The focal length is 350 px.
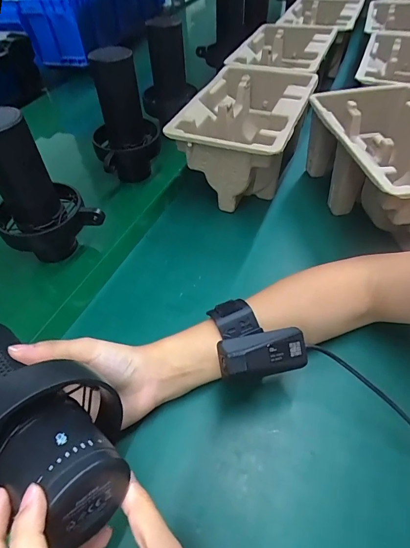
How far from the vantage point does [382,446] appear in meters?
0.29

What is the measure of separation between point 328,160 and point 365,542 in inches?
16.43

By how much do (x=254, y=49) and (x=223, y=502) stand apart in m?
0.62

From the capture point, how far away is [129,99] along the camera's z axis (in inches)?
17.93

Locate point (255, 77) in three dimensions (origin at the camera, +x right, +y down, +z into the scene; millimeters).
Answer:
(74, -288, 513)

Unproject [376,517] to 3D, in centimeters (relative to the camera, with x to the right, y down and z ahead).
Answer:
(12.8, 18.1, 26.0)

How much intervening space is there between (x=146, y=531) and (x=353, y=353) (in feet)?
0.80

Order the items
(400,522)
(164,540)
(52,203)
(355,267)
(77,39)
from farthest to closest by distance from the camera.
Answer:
(77,39) > (52,203) > (355,267) > (400,522) > (164,540)

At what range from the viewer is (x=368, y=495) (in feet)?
0.88

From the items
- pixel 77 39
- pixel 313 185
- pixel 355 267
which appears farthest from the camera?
pixel 77 39

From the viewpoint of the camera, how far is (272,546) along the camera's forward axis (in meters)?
0.25

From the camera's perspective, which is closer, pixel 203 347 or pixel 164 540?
pixel 164 540

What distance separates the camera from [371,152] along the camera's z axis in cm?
40.1

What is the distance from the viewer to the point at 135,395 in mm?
280

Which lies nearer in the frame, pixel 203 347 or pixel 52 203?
pixel 203 347

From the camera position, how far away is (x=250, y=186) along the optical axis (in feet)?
1.53

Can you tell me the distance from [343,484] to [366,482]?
1.8 cm

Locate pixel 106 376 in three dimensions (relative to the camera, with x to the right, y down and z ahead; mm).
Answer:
(-76, 79, 269)

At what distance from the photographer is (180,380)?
0.966 feet

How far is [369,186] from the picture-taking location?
36.9cm

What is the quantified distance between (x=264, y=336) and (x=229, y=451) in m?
0.10

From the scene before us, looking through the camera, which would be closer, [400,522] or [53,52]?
[400,522]

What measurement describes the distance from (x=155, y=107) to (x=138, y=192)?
143 millimetres
